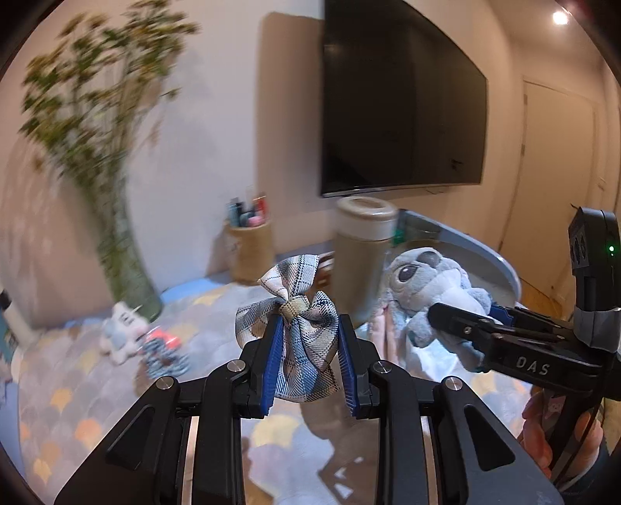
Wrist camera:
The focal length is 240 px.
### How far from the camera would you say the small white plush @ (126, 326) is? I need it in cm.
27.5

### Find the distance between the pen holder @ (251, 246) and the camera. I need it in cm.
40.7

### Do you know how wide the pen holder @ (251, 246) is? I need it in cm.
8.5

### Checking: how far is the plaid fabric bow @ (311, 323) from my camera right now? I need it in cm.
12.1

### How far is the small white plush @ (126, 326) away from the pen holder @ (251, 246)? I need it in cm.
25.4

